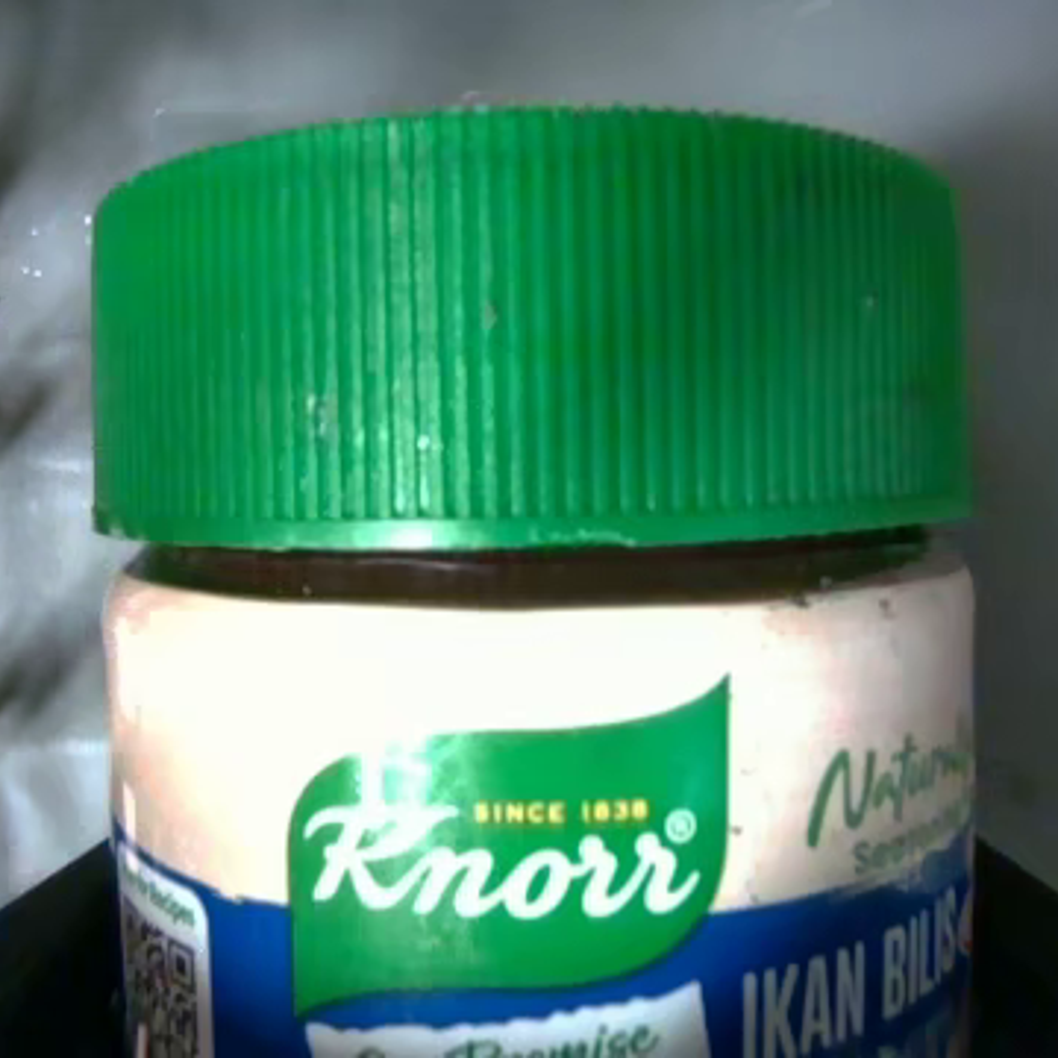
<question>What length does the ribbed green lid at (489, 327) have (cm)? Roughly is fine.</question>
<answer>about 6cm</answer>
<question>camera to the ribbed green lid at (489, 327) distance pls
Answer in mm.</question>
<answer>about 55mm</answer>
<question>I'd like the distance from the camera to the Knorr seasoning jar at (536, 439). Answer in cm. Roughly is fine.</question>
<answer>about 6cm</answer>
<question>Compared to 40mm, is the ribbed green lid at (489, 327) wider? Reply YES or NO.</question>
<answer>NO</answer>
